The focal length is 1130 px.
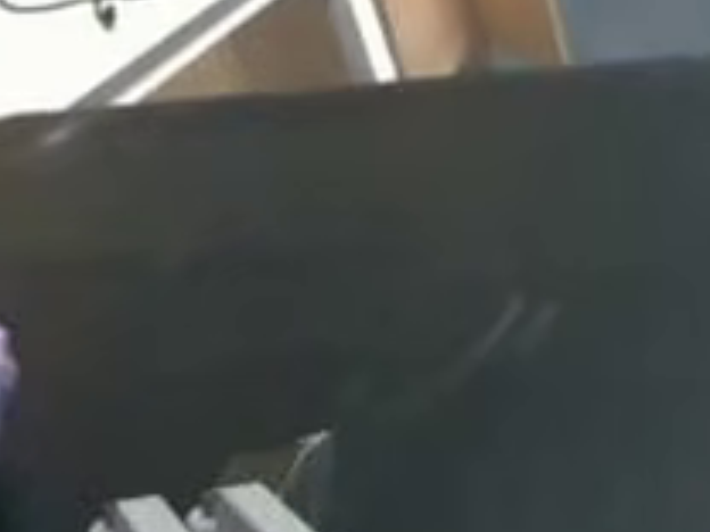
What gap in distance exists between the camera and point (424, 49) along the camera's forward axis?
2461 millimetres

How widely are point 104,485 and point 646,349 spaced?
224 mm

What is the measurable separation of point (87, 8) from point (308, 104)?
1.868 feet

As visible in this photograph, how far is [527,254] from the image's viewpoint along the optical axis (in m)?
0.50

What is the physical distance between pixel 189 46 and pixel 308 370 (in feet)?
2.34

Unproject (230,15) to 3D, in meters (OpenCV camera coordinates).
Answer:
(-0.128, -0.265, 1.191)

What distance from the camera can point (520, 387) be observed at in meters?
0.43

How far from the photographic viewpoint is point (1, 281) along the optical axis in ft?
2.22

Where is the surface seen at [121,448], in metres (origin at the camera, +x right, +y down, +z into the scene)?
(-0.096, 0.075, 0.491)

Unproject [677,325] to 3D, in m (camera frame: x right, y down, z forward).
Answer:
(0.124, 0.023, 0.421)

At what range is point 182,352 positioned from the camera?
53.8 cm

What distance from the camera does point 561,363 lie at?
0.43 metres

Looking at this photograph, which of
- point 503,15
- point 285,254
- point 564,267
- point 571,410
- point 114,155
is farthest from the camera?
point 503,15

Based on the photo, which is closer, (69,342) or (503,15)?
(69,342)

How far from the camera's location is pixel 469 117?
0.64 meters

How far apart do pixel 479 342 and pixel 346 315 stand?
7.8 cm

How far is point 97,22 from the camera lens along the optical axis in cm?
116.5

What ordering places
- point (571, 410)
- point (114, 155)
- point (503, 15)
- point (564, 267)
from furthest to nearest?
point (503, 15), point (114, 155), point (564, 267), point (571, 410)

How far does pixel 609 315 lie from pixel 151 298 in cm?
25.4

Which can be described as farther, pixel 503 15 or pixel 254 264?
pixel 503 15

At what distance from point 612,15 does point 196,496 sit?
2701 millimetres

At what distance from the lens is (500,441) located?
0.41 m
